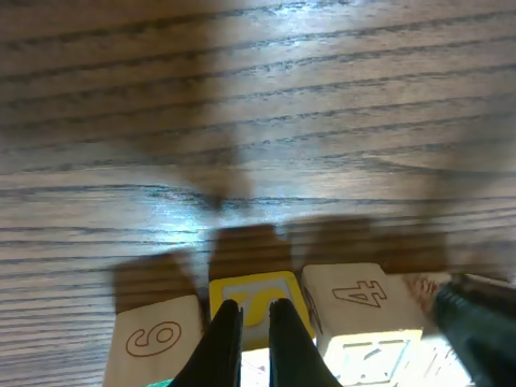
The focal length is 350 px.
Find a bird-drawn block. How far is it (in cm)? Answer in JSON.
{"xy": [368, 328], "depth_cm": 10.2}
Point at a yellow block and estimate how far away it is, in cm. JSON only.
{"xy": [255, 289], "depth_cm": 11.5}
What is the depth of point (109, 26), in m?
0.08
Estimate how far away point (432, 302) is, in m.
0.12
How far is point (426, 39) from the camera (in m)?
0.09
